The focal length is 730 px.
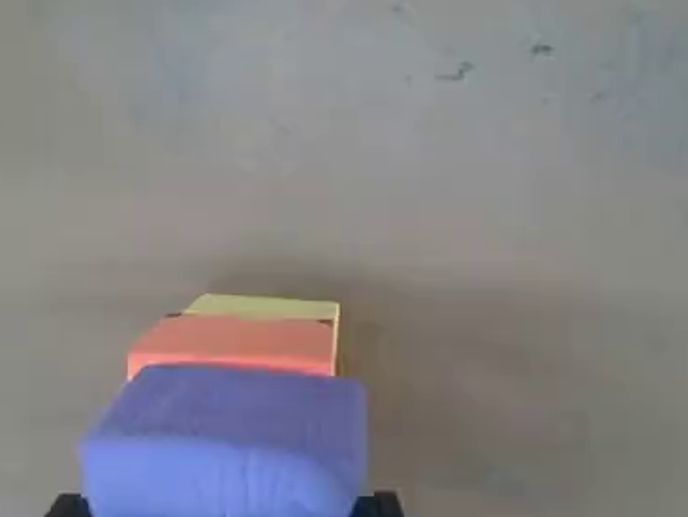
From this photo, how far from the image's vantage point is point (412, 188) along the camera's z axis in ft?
1.055

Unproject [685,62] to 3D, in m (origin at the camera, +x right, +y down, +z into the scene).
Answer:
(0.139, -0.080, 0.315)

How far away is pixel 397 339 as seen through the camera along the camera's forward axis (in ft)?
1.079

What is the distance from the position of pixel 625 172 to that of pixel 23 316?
276mm

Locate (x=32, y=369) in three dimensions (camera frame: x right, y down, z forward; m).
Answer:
(-0.148, 0.053, 0.332)

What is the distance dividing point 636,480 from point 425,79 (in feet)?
0.663

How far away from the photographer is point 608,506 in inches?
13.28

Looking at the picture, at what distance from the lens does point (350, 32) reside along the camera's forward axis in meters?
0.315

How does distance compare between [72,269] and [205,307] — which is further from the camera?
[72,269]

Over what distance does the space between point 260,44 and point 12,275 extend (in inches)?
6.13

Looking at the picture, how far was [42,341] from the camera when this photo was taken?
0.331m

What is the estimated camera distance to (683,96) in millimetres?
317

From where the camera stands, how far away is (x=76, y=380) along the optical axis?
333 millimetres

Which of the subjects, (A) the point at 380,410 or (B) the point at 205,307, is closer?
(B) the point at 205,307

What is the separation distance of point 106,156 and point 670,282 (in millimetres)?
253

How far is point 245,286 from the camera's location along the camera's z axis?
1.073ft
